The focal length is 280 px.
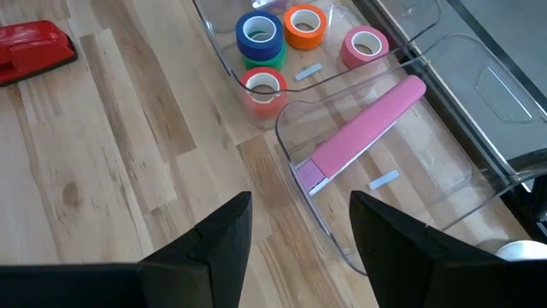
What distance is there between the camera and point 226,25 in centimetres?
41.9

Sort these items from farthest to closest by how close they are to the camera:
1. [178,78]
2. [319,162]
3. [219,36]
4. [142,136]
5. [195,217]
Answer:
[219,36], [178,78], [142,136], [195,217], [319,162]

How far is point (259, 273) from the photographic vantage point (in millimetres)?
309

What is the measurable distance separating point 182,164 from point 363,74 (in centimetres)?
28.0

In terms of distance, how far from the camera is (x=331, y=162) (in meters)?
0.294

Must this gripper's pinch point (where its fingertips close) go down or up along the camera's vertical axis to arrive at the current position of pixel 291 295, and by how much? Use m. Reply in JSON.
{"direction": "down", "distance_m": 0.135}

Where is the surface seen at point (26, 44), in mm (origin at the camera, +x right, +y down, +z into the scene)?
(-306, -134, 338)

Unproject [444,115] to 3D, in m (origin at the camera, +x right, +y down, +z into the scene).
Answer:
(0.228, -0.054, 0.379)

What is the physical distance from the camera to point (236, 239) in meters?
0.079

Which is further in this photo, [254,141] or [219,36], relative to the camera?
[219,36]

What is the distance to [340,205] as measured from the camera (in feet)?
1.110

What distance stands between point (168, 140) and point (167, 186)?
0.060 m

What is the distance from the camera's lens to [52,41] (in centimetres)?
34.8

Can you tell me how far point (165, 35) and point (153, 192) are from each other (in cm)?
23.2

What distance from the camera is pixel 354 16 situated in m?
0.438

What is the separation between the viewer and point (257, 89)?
37.4 cm

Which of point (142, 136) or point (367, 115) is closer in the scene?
point (367, 115)

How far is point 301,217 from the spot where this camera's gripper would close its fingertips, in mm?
230

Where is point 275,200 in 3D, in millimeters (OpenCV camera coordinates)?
(-2, 55, 336)

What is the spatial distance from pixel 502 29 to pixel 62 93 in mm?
2045

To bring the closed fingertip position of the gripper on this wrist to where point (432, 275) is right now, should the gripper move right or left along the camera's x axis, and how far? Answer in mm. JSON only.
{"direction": "right", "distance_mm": 23}

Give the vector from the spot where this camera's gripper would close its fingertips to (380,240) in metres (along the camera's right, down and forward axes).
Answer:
(0.020, 0.007, -0.027)

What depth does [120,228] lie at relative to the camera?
31.4cm

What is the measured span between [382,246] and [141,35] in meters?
0.442

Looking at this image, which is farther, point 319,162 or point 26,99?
point 26,99

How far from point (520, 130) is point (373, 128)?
0.166 metres

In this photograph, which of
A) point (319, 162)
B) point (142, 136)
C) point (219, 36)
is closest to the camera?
point (319, 162)
